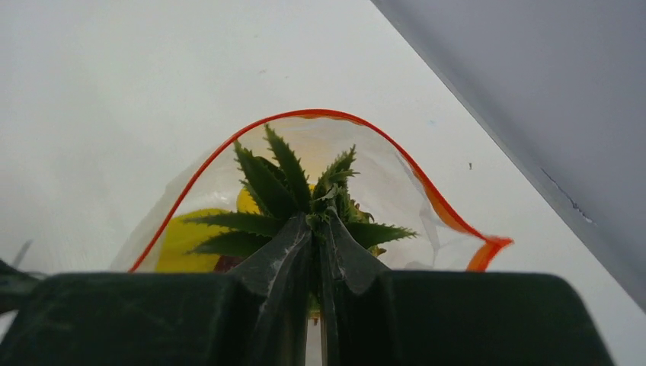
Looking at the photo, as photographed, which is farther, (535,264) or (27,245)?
(535,264)

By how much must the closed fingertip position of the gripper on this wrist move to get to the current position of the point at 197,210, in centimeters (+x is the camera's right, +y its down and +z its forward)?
(-13.3, 1.4, 21.3)

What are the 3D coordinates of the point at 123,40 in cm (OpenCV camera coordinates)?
(-27.3, -19.6, 45.1)

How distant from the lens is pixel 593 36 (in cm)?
38.7

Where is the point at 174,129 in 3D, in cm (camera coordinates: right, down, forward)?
(-17.9, -6.4, 40.3)

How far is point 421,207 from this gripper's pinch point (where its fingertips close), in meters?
0.308

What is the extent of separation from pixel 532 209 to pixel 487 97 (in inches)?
7.60

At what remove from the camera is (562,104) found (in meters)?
0.445

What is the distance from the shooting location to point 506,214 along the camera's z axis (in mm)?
441

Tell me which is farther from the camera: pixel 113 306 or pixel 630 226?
pixel 630 226

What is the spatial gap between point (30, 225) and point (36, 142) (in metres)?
0.099

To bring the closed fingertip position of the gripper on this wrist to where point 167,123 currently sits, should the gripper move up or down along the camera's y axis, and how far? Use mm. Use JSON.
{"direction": "up", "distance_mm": 89}

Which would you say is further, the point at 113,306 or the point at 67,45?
the point at 67,45

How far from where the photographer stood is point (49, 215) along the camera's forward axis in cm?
32.9

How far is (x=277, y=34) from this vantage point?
516 millimetres

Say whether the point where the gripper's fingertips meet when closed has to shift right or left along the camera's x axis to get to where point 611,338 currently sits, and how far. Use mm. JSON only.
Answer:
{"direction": "right", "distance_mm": 29}

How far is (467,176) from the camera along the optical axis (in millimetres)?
459

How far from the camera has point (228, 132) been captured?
0.416 metres

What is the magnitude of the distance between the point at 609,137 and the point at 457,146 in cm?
17.9

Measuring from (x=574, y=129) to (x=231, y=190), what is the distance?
461mm

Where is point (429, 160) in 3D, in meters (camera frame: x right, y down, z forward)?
(0.152, -0.029, 0.457)

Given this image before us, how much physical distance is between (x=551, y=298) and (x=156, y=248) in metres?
0.358

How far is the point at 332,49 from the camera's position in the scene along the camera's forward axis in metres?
0.524

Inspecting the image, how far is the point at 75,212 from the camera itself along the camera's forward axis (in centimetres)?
33.6

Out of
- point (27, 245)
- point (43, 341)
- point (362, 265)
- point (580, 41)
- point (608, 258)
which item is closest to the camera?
point (43, 341)

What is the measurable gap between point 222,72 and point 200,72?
28mm

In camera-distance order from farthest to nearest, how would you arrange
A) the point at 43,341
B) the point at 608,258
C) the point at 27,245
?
the point at 608,258 > the point at 27,245 > the point at 43,341
